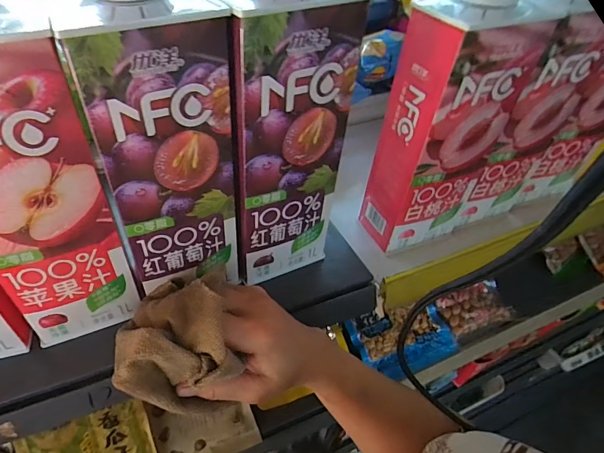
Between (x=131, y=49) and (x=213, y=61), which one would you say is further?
(x=213, y=61)

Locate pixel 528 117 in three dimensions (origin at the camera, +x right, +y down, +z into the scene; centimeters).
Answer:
(20.9, -10.2, 39.9)

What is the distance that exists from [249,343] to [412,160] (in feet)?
0.74

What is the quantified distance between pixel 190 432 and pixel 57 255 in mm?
337

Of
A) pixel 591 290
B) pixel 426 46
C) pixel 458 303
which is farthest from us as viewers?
pixel 591 290

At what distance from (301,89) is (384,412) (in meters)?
0.28

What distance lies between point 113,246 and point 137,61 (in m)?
0.14

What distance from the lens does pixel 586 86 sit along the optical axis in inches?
16.61

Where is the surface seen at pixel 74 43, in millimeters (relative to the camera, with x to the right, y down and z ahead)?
(-112, -90, 182)

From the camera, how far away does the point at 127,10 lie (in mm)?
199

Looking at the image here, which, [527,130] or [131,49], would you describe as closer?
[131,49]

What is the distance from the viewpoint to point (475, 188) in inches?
17.66

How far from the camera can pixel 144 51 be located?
0.20 meters

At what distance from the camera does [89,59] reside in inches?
7.44

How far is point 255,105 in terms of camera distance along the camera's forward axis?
9.78 inches

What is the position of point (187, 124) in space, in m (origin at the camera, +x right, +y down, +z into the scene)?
(-0.073, -0.064, 0.240)

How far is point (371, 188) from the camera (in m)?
0.44

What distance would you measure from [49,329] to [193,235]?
0.475 feet

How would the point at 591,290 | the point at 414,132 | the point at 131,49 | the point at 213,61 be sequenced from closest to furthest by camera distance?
the point at 131,49 < the point at 213,61 < the point at 414,132 < the point at 591,290

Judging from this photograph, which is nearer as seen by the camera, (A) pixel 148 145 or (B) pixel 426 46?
(A) pixel 148 145

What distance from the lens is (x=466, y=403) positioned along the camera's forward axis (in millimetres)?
1131

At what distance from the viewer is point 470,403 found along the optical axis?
113.4 centimetres

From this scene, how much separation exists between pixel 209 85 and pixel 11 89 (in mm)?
105
